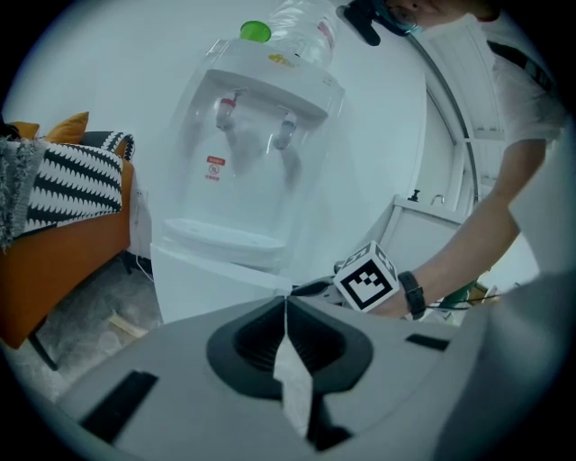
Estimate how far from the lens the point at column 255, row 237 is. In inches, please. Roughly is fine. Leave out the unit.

11

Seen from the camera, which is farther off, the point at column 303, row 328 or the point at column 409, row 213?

point at column 409, row 213

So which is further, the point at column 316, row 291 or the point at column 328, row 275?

point at column 328, row 275

